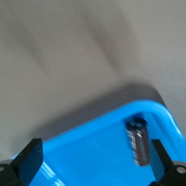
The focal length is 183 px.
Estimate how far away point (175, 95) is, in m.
0.241
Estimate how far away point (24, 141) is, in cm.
29.6
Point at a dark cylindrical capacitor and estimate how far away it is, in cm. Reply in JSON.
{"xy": [139, 141], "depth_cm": 24.0}
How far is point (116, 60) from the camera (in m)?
0.232
